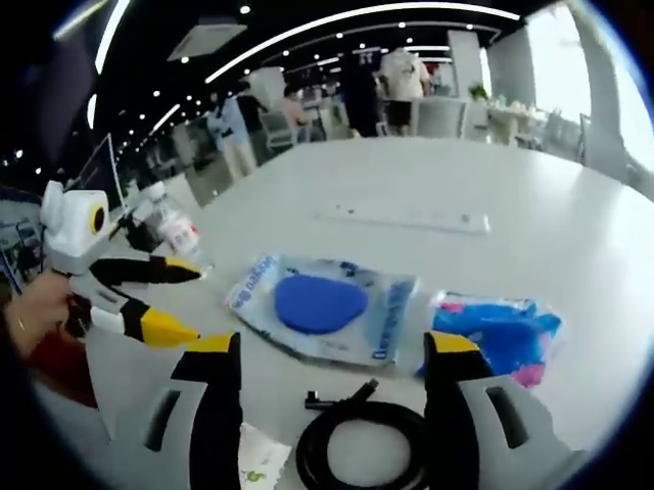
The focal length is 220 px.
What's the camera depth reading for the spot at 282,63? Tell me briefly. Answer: Somewhere near 331.5 centimeters.
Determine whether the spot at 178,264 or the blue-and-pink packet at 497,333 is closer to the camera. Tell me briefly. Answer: The blue-and-pink packet at 497,333.
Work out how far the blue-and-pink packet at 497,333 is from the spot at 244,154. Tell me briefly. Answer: Somewhere around 293.4 centimeters.
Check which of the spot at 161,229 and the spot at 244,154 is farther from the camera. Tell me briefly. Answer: The spot at 244,154 is further.
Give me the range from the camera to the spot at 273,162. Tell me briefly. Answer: It's roughly 82.8 centimeters from the lens.
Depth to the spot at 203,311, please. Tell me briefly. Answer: Approximately 26.0 centimeters.
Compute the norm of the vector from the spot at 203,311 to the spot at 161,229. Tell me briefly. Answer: The distance is about 14.0 centimeters.
